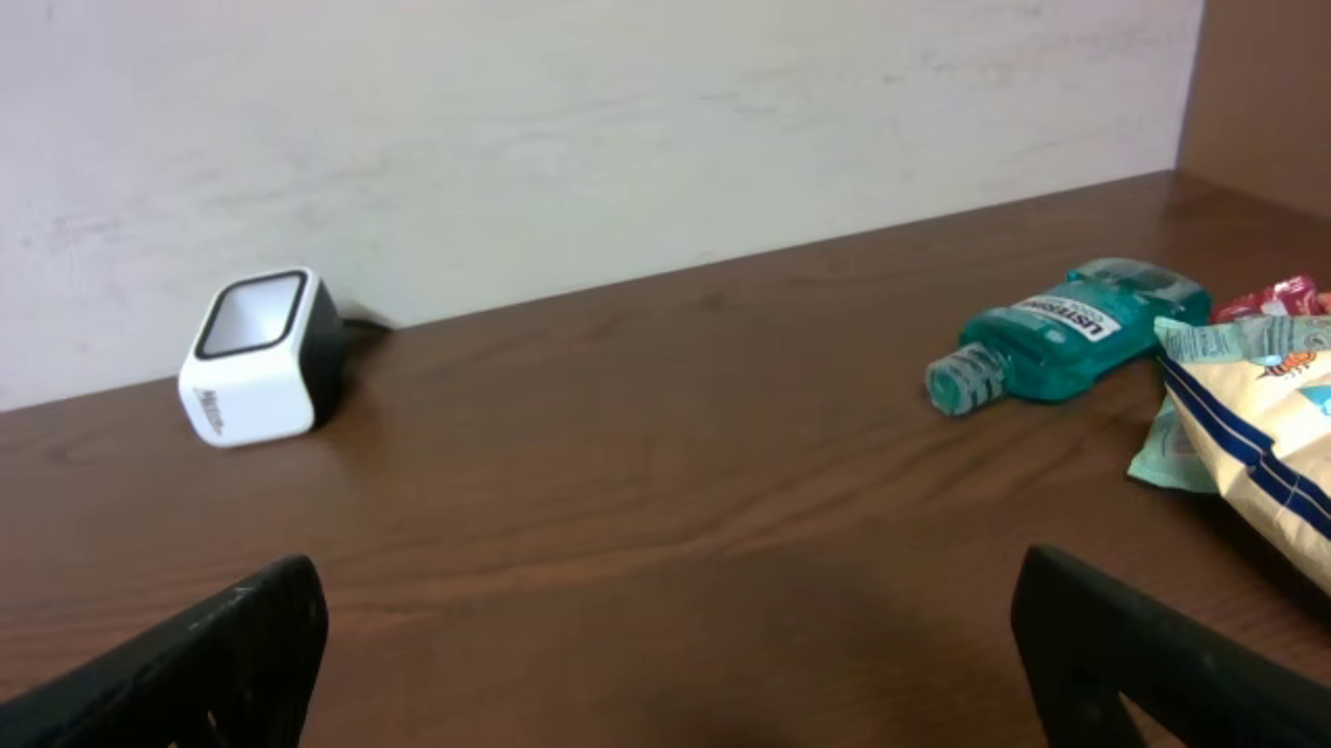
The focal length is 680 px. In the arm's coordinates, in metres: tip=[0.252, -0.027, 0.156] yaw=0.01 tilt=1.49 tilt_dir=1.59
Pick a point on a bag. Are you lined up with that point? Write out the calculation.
Bag: at (1259, 426)
Where the gripper would land if lowered straight down: below the image
Error right in the image ≈ 0.196 m
Error up in the image ≈ 0.132 m
Image right, in the arm's axes = (cos(yaw), sin(yaw)) = (cos(0.01), sin(0.01)) = (1.000, 0.010)
Image up, in the arm's axes = (-sin(yaw), cos(yaw)) = (-0.010, 1.000)
Move = error right · image right + error up · image up = 0.196 · (1.000, 0.010) + 0.132 · (-0.010, 1.000) = (0.195, 0.134) m
Goal = tip + move = (0.252, -0.027) + (0.195, 0.134) = (0.447, 0.107) m
Distance to move = √(0.195² + 0.134²) = 0.237 m
Lined up (within 0.02 m)? 0.237 ≥ 0.02, so no
